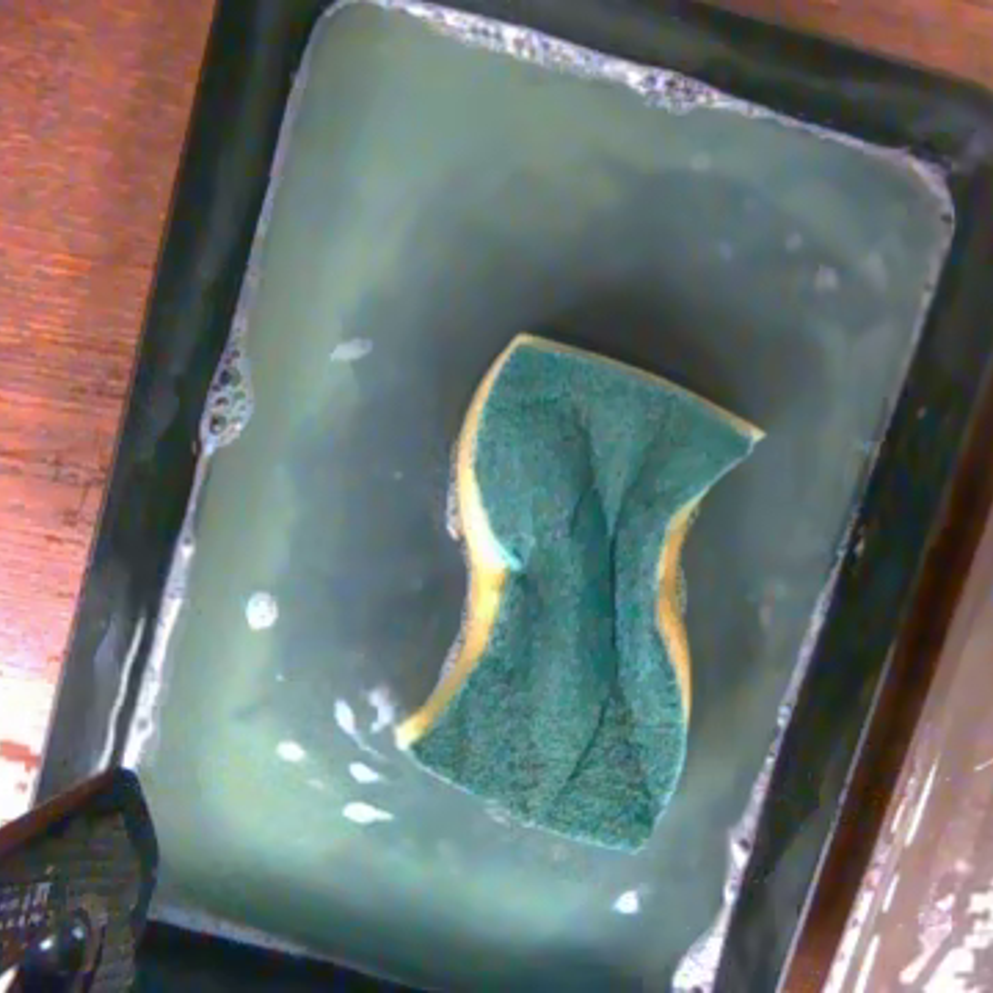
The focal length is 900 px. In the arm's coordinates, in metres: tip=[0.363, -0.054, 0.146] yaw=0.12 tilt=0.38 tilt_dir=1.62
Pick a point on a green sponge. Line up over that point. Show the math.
Green sponge: pixel (575, 597)
Spot straight below the gripper: (582, 595)
Gap right in the image ≈ -0.002 m
Gap up in the image ≈ 0.000 m
Image right, in the arm's axes = (cos(yaw), sin(yaw)) = (cos(0.12), sin(0.12)) = (0.993, 0.120)
Image up, in the arm's axes = (-sin(yaw), cos(yaw)) = (-0.120, 0.993)
Move = gap right × image right + gap up × image up = -0.002 × (0.993, 0.120) + 0.000 × (-0.120, 0.993) = (-0.002, 0.000) m
New position = tip + move = (0.363, -0.054) + (-0.002, 0.000) = (0.361, -0.054) m
Length of the move = √((-0.002)² + 0.000²) = 0.002 m
Lined up before moving (within 0.02 m)? 0.002 < 0.02, so yes
